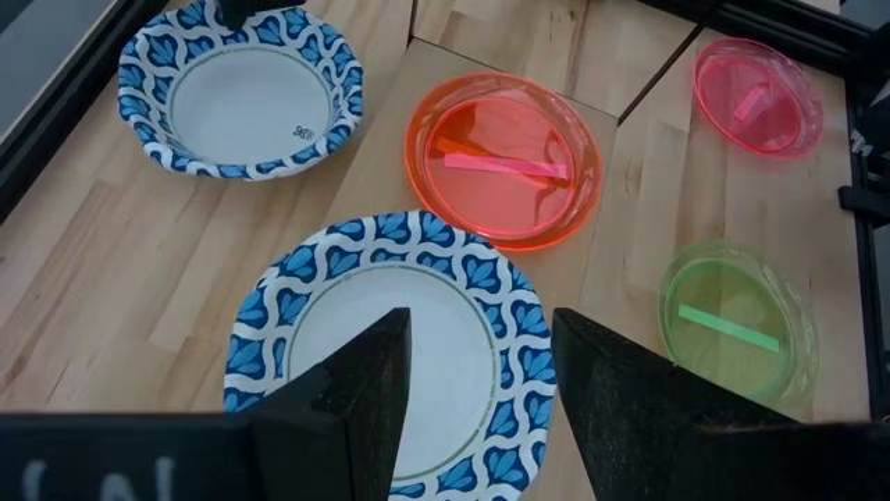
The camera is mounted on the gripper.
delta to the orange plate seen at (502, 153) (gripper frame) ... Right: 3.3 cm, then up: 0.8 cm, then forward: 27.1 cm
